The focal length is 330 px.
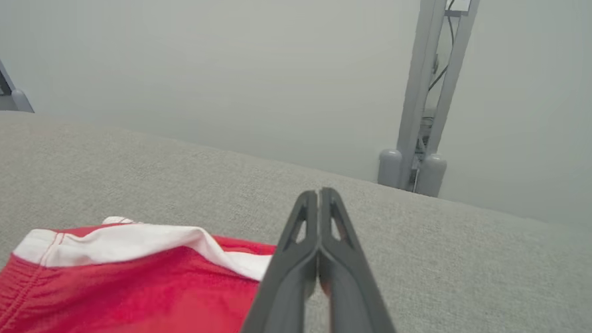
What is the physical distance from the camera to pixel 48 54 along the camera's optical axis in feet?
2.40

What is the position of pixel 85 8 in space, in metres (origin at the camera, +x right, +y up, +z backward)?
(-0.393, 0.295, -0.626)

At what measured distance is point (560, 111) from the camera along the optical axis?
43.1 cm

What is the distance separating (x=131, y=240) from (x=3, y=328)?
0.06 metres

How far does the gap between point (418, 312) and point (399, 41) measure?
0.39m

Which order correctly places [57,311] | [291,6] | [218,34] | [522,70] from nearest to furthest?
1. [57,311]
2. [522,70]
3. [291,6]
4. [218,34]

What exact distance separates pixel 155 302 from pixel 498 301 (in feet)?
0.68

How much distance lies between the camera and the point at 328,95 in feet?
1.80

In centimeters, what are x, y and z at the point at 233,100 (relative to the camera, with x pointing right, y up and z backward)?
(-11.8, 12.3, -62.3)

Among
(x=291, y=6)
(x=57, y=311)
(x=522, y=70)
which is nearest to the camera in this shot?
(x=57, y=311)

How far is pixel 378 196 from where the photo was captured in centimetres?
30.2

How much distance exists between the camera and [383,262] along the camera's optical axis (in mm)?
229

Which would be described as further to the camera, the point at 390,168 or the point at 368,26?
the point at 390,168

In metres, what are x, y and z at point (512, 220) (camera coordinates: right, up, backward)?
(0.187, -0.047, -0.272)

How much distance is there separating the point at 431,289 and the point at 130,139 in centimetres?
36.4

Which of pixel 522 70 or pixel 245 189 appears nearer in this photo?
pixel 245 189

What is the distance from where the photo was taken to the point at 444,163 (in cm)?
54.0

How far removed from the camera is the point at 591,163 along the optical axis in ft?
1.48

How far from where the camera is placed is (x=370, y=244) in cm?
24.4

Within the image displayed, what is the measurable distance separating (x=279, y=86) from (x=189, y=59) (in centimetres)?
17.8

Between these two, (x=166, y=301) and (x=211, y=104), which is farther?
(x=211, y=104)

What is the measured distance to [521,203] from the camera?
530mm

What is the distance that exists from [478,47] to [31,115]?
63.3 centimetres
